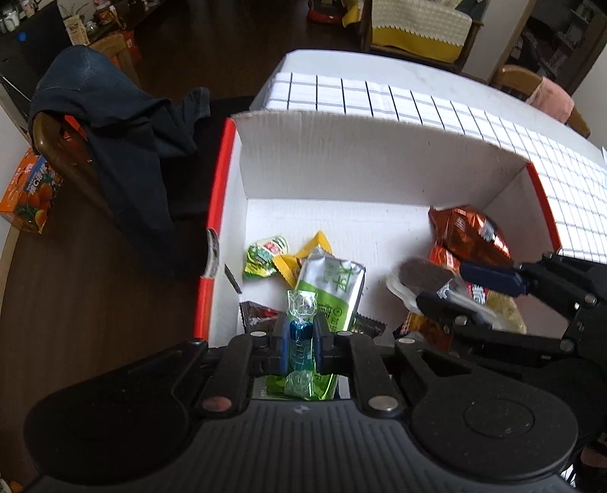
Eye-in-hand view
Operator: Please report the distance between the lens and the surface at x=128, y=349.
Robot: Roughly 33.6in from the viewpoint.
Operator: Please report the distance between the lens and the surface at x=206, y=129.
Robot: Roughly 27.8in from the viewpoint.
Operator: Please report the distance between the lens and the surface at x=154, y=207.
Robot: Roughly 23.6in from the viewpoint.
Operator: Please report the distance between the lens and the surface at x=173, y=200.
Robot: Roughly 24.9in from the viewpoint.
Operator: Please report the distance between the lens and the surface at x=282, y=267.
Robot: Roughly 9.2in from the viewpoint.
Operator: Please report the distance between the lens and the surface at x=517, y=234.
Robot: Roughly 8.8in from the viewpoint.
